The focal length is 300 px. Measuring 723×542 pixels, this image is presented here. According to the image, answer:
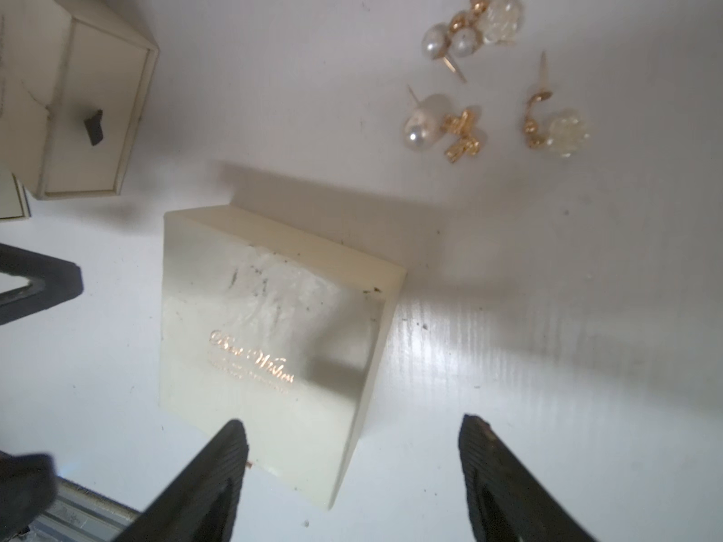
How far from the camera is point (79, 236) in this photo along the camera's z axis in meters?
0.18

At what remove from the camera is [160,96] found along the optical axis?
0.14 meters

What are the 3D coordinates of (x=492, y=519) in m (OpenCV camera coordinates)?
(0.034, 0.061, 0.083)

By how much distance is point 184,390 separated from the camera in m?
0.13

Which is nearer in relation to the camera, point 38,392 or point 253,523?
point 253,523

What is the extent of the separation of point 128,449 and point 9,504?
162mm

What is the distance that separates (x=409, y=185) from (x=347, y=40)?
5.4 cm

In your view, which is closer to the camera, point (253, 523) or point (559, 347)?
point (559, 347)

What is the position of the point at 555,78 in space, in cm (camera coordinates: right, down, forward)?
(6.1, -5.7, 10.0)

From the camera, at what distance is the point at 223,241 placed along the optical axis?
0.338ft

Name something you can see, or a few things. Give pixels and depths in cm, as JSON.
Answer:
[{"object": "earrings", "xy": [464, 42], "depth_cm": 10.2}, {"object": "cream jewelry box", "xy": [273, 328], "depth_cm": 10.8}]

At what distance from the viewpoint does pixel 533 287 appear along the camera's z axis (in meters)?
0.11

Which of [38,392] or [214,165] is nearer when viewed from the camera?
[214,165]

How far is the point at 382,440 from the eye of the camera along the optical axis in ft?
0.49

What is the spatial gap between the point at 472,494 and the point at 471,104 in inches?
4.54

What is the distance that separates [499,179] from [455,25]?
0.05m

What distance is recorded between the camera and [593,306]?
0.11m

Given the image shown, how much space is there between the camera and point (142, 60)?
0.442ft
